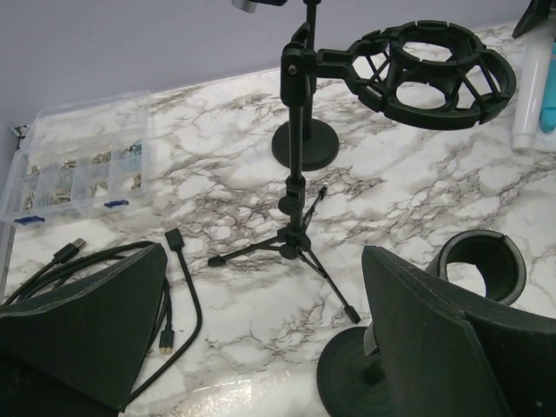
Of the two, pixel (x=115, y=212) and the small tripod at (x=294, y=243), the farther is pixel (x=115, y=212).
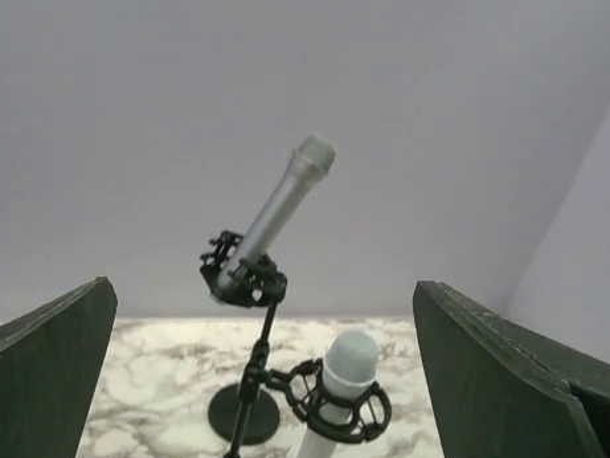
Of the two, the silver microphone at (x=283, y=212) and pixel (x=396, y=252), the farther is pixel (x=396, y=252).
